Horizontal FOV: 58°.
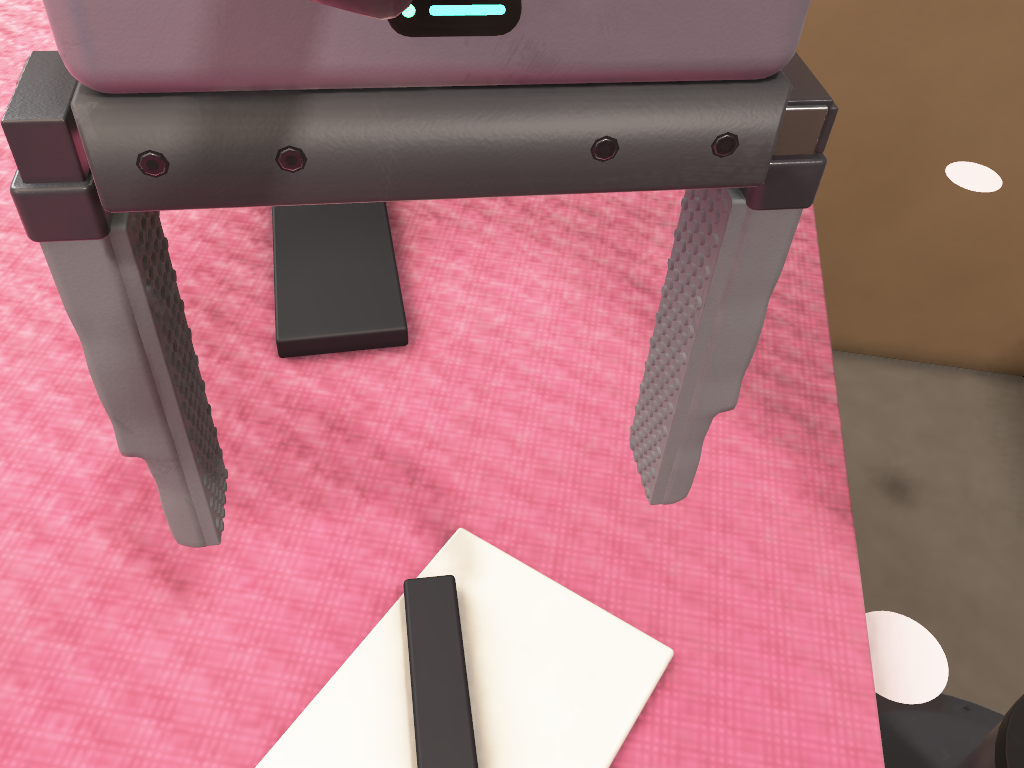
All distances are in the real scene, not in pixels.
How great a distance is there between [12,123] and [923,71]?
1.359 meters

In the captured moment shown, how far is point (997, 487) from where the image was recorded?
1449 millimetres

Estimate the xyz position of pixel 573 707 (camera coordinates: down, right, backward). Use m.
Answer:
(0.128, 0.024, -0.364)

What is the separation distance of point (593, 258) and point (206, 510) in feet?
1.267

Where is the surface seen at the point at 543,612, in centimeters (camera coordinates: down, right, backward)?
(9.7, 1.3, -39.3)

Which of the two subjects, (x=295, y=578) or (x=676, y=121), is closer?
(x=676, y=121)

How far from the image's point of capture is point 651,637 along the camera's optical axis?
388mm

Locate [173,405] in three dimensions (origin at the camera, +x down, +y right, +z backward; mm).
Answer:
(5, -71, -194)

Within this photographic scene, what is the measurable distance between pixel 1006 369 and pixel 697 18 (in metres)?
1.707

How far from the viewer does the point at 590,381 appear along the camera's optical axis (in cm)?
49.6

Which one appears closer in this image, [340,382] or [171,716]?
[171,716]

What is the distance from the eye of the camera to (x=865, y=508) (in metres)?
1.408

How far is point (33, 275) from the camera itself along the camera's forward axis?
534 millimetres

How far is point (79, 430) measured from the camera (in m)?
0.456

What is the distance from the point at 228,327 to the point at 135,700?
0.709 feet

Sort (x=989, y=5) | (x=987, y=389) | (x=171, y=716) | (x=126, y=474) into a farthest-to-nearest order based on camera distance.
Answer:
(x=987, y=389)
(x=989, y=5)
(x=126, y=474)
(x=171, y=716)

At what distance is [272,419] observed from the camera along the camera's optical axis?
46.6 cm

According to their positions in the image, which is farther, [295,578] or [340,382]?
[340,382]

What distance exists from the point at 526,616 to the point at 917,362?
144.7 centimetres

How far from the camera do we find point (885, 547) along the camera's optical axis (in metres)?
1.360

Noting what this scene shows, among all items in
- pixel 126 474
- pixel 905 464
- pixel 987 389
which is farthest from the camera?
pixel 987 389

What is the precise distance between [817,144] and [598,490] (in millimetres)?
291

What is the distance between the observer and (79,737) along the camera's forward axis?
35.1 centimetres
